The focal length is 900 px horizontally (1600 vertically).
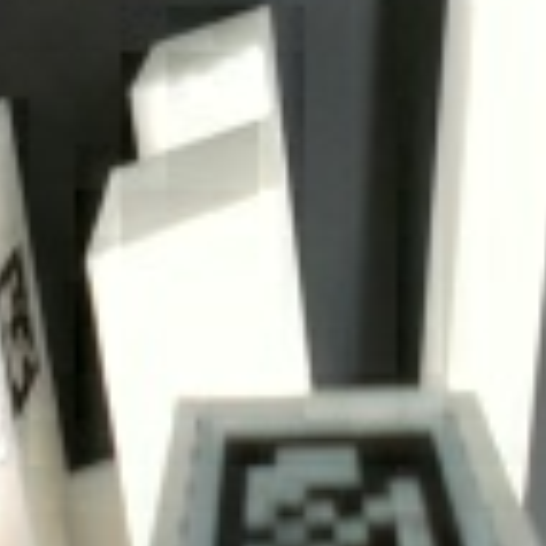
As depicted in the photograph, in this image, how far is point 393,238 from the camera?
0.784ft

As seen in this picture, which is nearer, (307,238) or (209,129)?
(209,129)

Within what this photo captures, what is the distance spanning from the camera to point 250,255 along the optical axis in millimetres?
133

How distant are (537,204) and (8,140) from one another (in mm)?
128

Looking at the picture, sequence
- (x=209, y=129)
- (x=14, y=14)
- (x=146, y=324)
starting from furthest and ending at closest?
(x=14, y=14), (x=209, y=129), (x=146, y=324)

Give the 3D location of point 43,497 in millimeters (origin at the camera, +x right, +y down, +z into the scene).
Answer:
(-57, 31, 226)

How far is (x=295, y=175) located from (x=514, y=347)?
61 millimetres

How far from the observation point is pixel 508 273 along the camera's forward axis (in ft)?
0.69

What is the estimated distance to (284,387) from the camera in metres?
0.14

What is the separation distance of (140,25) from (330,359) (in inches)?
2.77

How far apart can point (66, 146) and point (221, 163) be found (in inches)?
3.79

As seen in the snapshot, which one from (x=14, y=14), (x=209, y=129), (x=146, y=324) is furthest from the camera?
(x=14, y=14)

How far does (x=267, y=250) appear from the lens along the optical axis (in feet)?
0.44

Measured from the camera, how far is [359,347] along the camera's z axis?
24.4cm

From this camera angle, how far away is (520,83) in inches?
7.96

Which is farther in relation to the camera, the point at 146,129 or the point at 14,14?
the point at 14,14

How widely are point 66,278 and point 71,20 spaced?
38mm

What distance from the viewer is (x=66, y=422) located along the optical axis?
0.24 metres

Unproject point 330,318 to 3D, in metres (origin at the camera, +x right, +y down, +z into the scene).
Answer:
(0.015, 0.007, 0.242)

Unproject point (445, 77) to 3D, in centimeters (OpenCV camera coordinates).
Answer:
(4.3, -2.7, 22.6)

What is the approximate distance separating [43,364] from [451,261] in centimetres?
10.5

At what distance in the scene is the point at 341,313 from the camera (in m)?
0.24
